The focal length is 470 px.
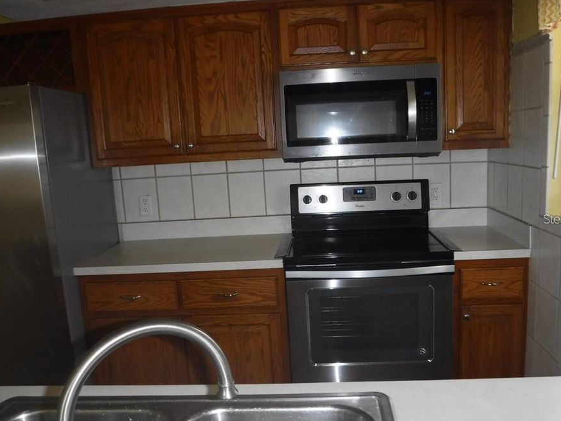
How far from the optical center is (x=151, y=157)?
7.71 feet

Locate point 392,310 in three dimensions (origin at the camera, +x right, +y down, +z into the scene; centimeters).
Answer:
(48, 43, 204)

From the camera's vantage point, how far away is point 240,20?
2216 millimetres

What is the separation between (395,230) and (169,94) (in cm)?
133

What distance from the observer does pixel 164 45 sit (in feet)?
7.43

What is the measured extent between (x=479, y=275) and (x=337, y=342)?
68cm

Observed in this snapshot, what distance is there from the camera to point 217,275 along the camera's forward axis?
2.12 metres

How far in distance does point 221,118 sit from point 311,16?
24.7 inches

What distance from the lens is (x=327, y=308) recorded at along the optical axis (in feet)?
6.72

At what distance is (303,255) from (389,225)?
0.64m

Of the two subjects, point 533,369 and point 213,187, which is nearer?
point 533,369

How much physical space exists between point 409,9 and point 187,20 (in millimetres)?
1015

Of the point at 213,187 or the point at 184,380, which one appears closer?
the point at 184,380

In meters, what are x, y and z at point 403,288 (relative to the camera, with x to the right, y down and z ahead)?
(0.53, 0.34, 2.01)

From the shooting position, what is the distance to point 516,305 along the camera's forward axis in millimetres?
2037

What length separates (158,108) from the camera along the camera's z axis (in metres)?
2.31

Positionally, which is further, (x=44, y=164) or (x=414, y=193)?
(x=414, y=193)

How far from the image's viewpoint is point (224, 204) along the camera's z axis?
8.56 ft

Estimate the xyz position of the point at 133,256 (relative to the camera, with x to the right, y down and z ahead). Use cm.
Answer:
(-71, 22, 230)

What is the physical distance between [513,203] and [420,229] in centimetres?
48

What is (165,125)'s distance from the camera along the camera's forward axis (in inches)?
91.1
